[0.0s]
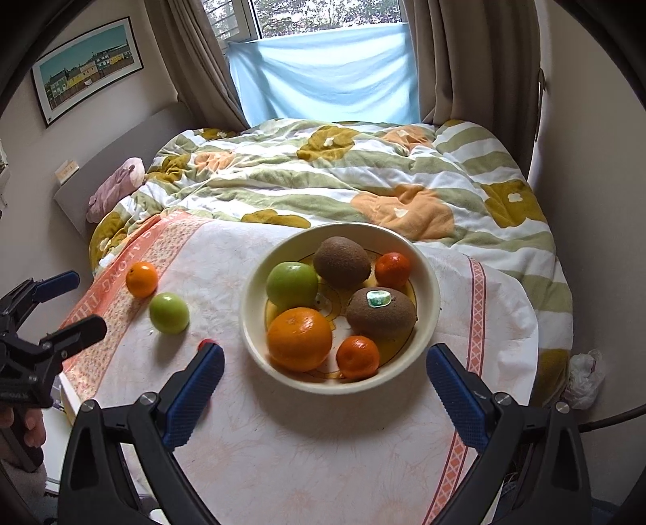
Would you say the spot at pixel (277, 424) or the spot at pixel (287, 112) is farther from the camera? The spot at pixel (287, 112).
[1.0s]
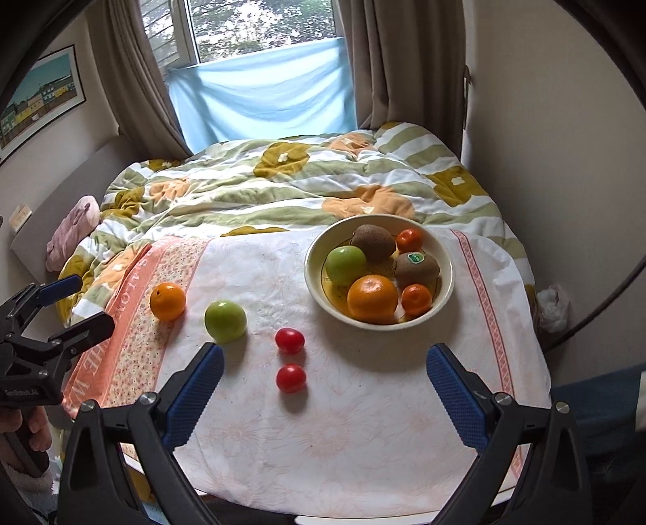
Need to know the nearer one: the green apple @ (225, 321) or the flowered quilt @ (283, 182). The green apple.
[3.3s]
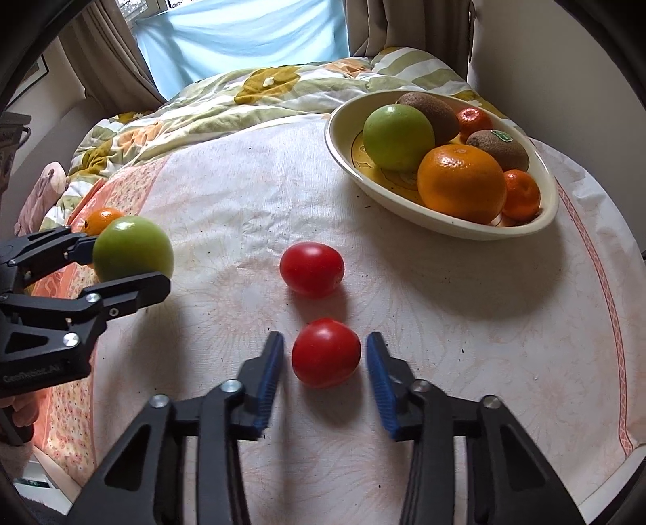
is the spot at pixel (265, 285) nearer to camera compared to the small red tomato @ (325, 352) No.
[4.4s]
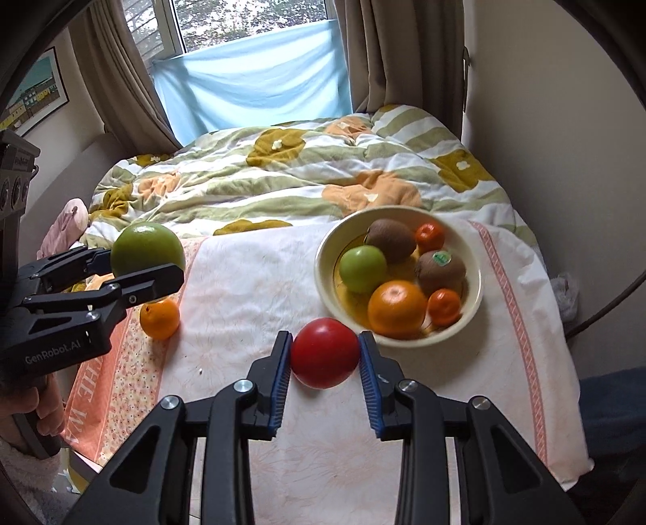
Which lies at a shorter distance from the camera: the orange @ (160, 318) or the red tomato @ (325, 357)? The red tomato.
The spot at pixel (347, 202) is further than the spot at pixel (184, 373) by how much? 405 millimetres.
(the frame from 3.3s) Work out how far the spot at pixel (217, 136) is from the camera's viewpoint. 601 millimetres.
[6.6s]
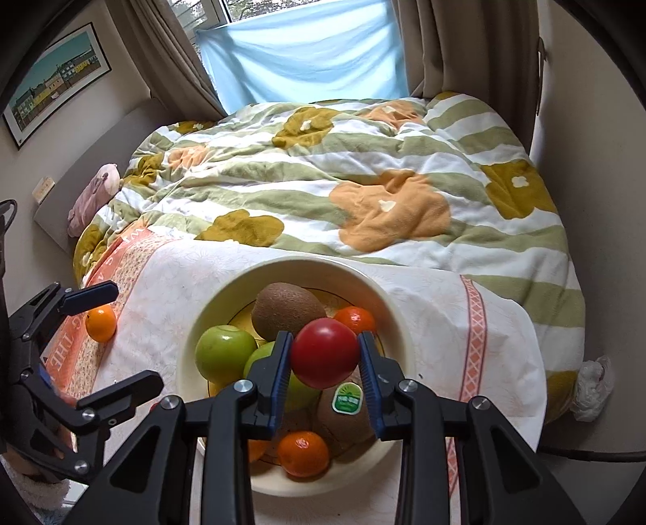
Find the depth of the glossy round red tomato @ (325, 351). 101 millimetres.
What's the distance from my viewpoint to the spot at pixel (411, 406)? 70 millimetres.
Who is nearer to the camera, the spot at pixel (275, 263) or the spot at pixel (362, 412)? The spot at pixel (362, 412).
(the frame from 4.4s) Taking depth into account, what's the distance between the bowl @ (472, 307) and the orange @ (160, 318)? 362 millimetres.
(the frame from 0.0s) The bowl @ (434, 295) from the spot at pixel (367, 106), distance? 1351 millimetres.
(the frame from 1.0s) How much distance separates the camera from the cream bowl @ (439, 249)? 321 millimetres.
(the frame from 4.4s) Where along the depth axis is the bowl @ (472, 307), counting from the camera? 224 millimetres.
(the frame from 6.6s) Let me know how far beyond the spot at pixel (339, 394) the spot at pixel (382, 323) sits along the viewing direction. 39 millimetres.
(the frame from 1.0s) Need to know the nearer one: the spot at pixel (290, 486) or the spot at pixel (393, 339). The spot at pixel (290, 486).
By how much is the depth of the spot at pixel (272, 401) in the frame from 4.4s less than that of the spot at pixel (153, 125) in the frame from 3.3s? 621 millimetres.
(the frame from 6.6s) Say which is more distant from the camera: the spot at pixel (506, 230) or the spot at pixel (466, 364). The spot at pixel (506, 230).
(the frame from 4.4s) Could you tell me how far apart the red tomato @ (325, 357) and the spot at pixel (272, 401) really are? 33 millimetres.
